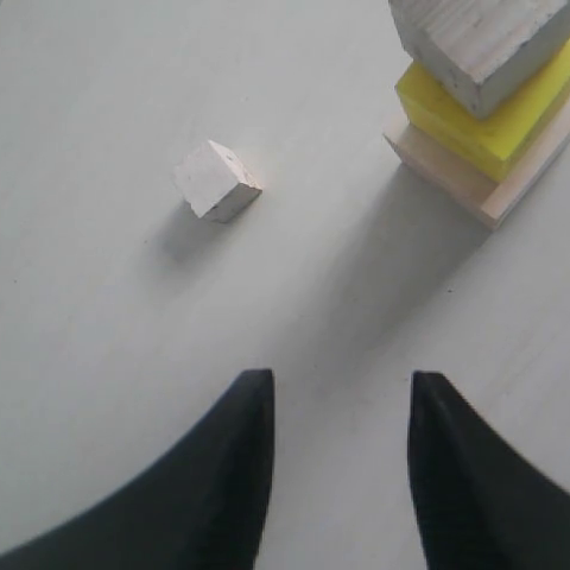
**Question:** To get the yellow cube at (492, 143) over to the small cube at (213, 178), would it have to go right or left in the image?
**Answer:** left

**Question:** is the small cube at (213, 178) left or right of the large cube at (481, 46) in this picture?
**Answer:** left

**Question:** Is the small cube at (213, 178) at a smaller or larger distance from the camera than the yellow cube at (492, 143)? Say closer or farther.
**Answer:** farther

